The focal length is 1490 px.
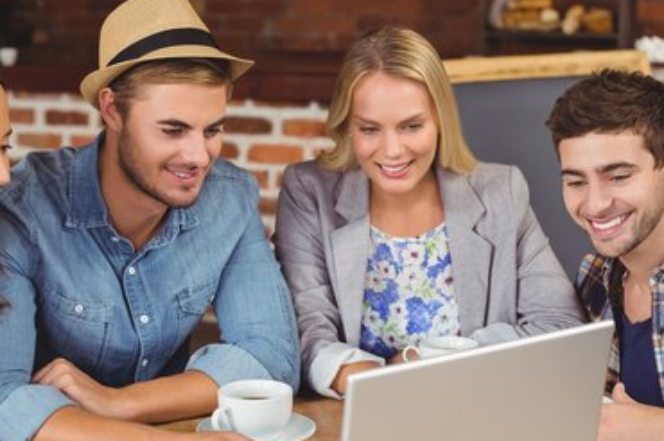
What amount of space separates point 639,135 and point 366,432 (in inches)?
35.7

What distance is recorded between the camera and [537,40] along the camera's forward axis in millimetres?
6467

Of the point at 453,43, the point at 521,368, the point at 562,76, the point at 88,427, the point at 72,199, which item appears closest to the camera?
the point at 521,368

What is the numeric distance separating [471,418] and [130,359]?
91 cm

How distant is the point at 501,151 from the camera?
3.26 meters

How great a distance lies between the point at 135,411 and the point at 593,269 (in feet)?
2.56

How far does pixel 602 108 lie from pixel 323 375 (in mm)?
577

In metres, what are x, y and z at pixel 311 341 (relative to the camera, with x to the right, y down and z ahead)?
(-0.03, 0.19, 2.38)

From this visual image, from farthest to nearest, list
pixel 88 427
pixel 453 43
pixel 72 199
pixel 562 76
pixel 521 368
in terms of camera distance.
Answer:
pixel 453 43 > pixel 562 76 > pixel 72 199 > pixel 88 427 > pixel 521 368

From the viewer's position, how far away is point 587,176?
2.20 meters

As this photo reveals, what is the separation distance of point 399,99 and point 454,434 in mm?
1048

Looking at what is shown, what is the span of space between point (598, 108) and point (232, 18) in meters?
4.89

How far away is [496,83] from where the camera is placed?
3282mm

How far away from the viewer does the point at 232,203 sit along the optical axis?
7.86ft

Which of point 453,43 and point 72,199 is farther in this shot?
point 453,43

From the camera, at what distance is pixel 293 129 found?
170 inches

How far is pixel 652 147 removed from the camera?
7.21 feet

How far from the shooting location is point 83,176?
231 centimetres

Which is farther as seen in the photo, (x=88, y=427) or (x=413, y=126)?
(x=413, y=126)

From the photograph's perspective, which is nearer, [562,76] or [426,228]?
[426,228]

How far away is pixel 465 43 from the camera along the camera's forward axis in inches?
268

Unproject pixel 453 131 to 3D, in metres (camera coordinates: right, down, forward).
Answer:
(0.21, -0.15, 2.55)

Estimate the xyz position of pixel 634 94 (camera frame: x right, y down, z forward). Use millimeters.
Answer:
(440, -184, 2197)
